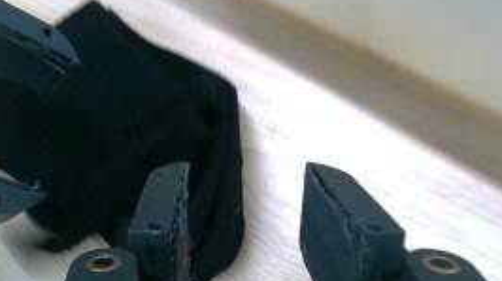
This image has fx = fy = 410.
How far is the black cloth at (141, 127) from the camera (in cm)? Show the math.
True size ≈ 9.6 cm
Edge pixels: (38, 222), (205, 69)
Size in pixels = √((205 − 38)² + (222 − 69)²) = 226 px
Distance from the camera = focal length × true size ÷ size in pixels = 410 × 9.6 ÷ 226 = 17.4 cm
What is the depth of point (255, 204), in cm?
16.0
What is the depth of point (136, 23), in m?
0.210
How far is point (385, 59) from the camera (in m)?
0.162
